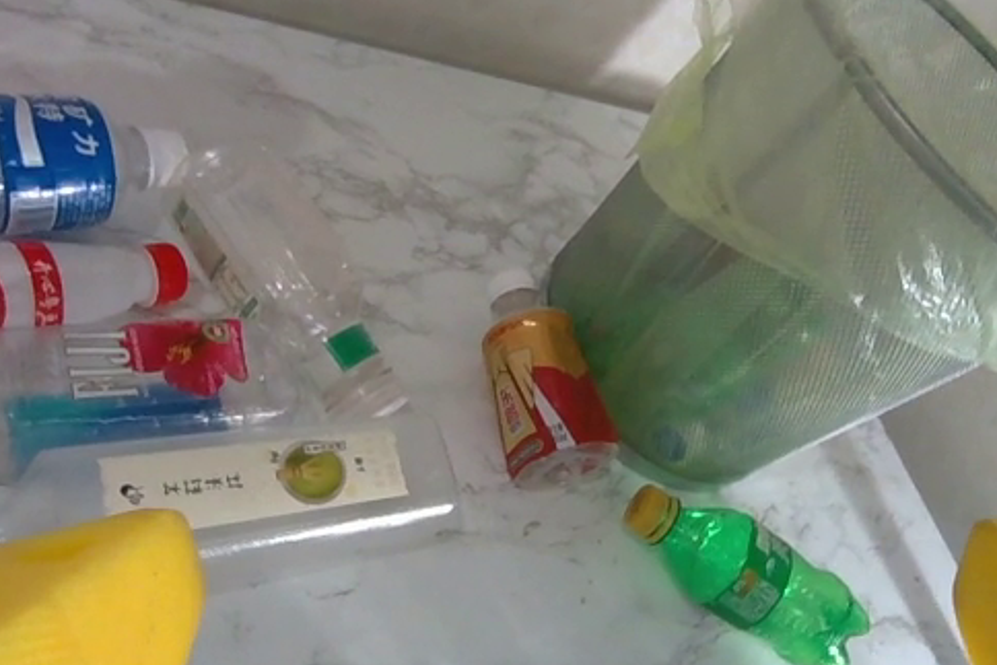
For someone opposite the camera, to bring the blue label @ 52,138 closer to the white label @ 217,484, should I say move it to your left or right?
Left
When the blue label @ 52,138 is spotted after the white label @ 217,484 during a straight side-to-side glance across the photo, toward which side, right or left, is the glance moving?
Left
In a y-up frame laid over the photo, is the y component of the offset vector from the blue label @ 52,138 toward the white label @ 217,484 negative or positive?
Negative
